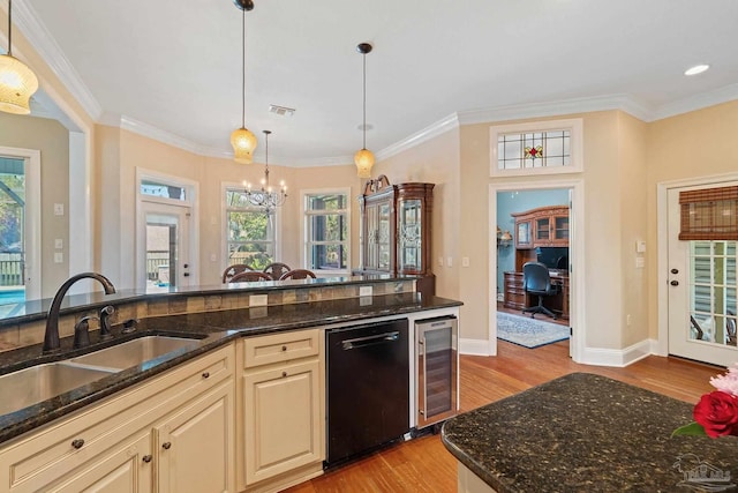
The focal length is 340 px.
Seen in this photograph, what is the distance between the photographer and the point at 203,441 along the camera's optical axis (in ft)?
4.98

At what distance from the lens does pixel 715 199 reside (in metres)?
3.55

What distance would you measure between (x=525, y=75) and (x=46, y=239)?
214 inches

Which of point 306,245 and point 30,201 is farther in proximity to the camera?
point 306,245

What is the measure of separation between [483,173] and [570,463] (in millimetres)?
3650

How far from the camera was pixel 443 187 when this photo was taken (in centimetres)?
442

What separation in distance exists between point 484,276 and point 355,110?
8.29 ft

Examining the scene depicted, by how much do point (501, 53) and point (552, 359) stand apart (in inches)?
130

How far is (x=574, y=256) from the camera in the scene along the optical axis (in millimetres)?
3820

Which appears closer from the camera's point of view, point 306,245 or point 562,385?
point 562,385

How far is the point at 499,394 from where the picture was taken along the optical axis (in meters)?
3.02

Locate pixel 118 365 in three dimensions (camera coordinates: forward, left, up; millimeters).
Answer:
(1627, 1217, -576)

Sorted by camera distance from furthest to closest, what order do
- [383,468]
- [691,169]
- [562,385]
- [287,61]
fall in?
[691,169] → [287,61] → [383,468] → [562,385]

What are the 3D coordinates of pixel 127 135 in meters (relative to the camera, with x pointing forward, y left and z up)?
(4.25, 3.06, 1.40)

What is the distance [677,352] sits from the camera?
3902 mm

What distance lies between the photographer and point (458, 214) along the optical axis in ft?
13.5

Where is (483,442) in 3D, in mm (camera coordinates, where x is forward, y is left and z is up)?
(848, -290, -496)

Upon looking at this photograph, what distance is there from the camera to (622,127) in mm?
3688

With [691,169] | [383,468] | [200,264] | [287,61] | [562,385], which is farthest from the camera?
[200,264]

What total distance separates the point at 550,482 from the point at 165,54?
3.67 meters

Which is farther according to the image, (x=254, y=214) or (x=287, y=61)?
(x=254, y=214)

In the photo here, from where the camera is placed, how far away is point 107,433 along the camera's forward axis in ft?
3.63

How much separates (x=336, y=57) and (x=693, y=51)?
301 centimetres
